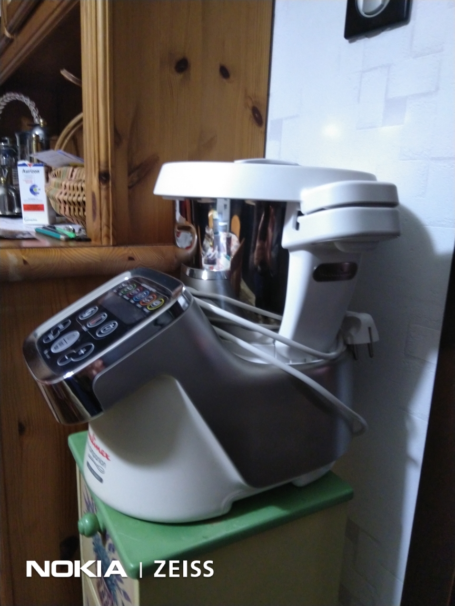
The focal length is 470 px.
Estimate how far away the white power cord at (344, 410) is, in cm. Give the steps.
Edge pixels: (188, 289), (361, 417)
Actual size ≈ 25.5 cm
Size in the image = √((361 − 188)² + (417 − 289)²) = 215 px
Distance from the camera = focal length × actual size ÷ size in the image = 470 × 25.5 ÷ 215 = 55.7 cm
